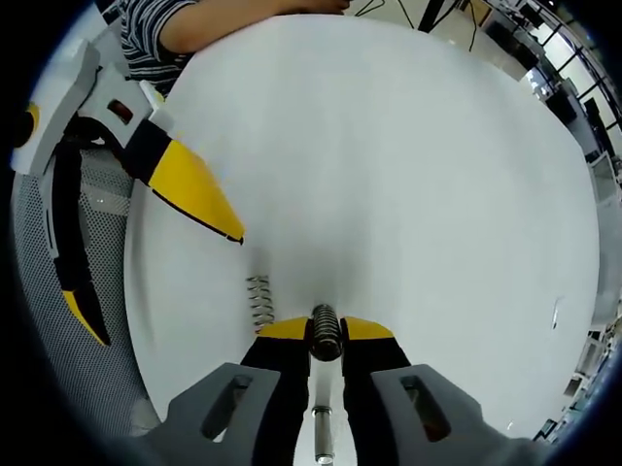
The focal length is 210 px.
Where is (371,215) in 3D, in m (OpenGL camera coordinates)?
(0.038, 0.011, -0.142)

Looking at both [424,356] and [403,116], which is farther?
[403,116]

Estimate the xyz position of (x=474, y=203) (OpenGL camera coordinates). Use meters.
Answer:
(0.140, 0.025, -0.145)

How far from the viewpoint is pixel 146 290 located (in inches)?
5.17

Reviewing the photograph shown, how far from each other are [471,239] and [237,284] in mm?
190

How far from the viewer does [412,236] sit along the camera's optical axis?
140 millimetres

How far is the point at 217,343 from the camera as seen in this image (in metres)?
0.128

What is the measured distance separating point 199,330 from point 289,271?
0.295ft

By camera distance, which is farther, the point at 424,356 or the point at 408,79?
the point at 408,79

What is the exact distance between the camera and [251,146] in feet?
0.488

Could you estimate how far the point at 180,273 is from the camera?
0.135 m

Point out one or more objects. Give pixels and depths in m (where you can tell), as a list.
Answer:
- held pin [321,431]
- held spring [327,335]: 0.091 m

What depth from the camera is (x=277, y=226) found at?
140 mm

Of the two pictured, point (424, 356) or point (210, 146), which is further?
point (210, 146)

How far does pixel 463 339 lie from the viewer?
0.128 m

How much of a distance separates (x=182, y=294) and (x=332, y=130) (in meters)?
0.178

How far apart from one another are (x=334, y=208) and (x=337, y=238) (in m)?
0.021

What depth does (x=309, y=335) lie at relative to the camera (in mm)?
89
